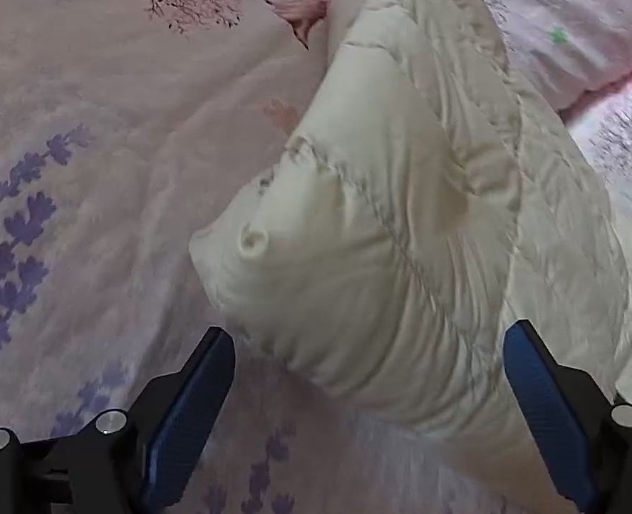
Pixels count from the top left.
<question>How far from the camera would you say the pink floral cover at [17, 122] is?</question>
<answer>10.7 cm</answer>
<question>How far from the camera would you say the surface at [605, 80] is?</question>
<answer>45.7 cm</answer>
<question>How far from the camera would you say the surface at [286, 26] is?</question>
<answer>22.8 cm</answer>
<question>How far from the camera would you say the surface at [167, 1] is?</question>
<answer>16.8 cm</answer>
